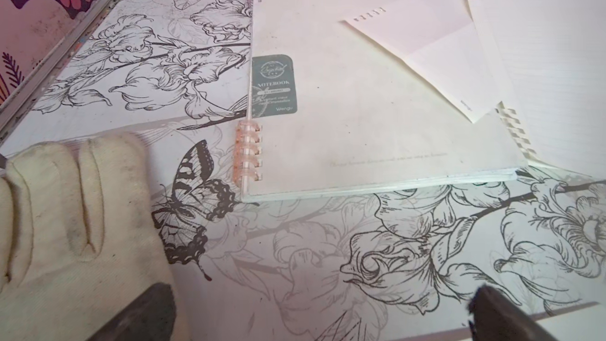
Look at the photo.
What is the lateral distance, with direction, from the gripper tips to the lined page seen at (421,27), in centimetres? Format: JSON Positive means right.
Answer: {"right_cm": 9.5}
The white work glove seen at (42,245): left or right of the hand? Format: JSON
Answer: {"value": "left"}
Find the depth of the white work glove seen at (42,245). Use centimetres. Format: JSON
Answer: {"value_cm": 14.9}
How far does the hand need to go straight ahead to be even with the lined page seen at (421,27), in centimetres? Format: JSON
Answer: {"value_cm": 24.5}
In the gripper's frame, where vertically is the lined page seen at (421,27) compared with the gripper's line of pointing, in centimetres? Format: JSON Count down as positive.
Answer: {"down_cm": -3.7}
